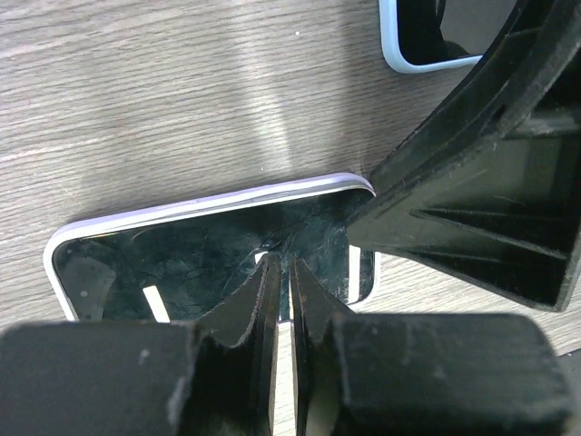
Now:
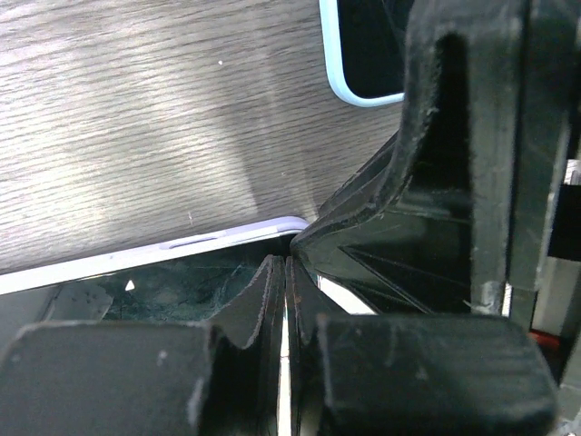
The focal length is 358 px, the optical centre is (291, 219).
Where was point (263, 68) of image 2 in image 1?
[331, 40]
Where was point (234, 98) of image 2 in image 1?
[306, 64]
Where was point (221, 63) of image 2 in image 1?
[297, 33]
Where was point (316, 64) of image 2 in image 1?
[372, 39]
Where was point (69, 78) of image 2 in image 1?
[177, 41]
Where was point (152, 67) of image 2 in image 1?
[244, 35]
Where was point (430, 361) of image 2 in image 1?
on the gripper
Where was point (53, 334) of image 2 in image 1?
on the gripper
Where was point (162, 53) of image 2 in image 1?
[253, 23]
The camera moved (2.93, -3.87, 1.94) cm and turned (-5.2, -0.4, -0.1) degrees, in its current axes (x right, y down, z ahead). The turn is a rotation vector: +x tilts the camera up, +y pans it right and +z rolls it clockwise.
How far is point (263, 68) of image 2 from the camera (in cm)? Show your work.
Same point in image 1: (331, 40)
Lens distortion: small
Corrected for the turn = (331, 40) rotated by (5.2, 0.4, 0.1) degrees = (336, -3)
Parallax in x = 336 - 263 = 73 px
Pixels from centre = 336 - 291 = 45 px
Depth = (focal length · move right - pixels from centre · move ahead) / parallax = (358 · 2.93 - 45 · 1.94) / 73 = (1048.94 - 87.3) / 73 = 961.64 / 73 = 13.2 cm
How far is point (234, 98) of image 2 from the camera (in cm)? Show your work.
Same point in image 1: (306, 64)
Lens distortion: small
Corrected for the turn = (306, 64) rotated by (5.2, 0.4, 0.1) degrees = (310, 24)
Parallax in x = 310 - 234 = 76 px
Pixels from centre = 310 - 291 = 19 px
Depth = (focal length · move right - pixels from centre · move ahead) / parallax = (358 · 2.93 - 19 · 1.94) / 76 = (1048.94 - 36.86) / 76 = 1012.08 / 76 = 13.3 cm
